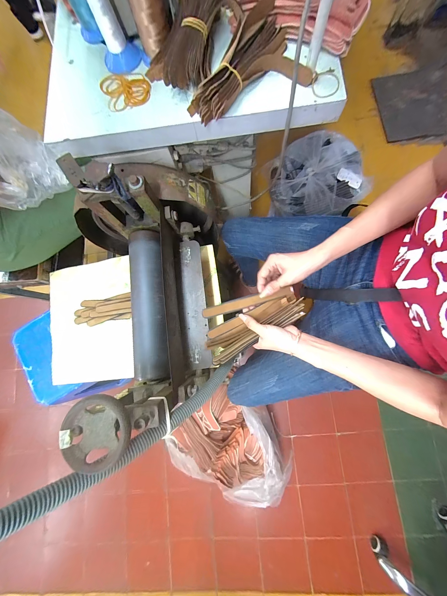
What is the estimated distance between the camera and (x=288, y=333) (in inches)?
14.86

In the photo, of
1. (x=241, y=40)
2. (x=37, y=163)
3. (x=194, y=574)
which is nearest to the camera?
(x=241, y=40)

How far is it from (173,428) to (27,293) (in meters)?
0.898

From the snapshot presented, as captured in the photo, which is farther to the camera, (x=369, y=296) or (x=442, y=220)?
(x=369, y=296)

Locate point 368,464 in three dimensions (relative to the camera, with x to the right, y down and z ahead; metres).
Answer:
(0.654, 0.749, 0.935)

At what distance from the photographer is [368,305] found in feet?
1.234

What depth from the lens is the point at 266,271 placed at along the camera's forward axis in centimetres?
41.0

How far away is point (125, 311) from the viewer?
1.843 ft

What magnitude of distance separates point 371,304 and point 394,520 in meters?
1.094

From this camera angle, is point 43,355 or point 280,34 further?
point 43,355

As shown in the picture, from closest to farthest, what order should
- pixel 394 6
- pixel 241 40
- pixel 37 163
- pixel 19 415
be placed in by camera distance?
pixel 241 40
pixel 37 163
pixel 19 415
pixel 394 6

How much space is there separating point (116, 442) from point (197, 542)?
3.609ft

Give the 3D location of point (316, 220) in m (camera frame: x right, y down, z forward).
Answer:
(0.223, -0.186, 0.500)

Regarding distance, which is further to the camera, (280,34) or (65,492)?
(280,34)

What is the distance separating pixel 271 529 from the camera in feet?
2.919

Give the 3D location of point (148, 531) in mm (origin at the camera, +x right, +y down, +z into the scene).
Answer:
(-331, 1024, 912)

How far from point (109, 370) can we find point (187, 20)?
2.352ft

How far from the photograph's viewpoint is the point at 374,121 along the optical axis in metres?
1.150

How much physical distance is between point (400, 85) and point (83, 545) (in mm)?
2704

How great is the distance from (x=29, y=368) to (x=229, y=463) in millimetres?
751

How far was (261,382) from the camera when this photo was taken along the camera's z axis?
1.691ft

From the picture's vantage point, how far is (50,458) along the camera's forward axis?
96.9cm

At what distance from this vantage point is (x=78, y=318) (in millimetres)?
599
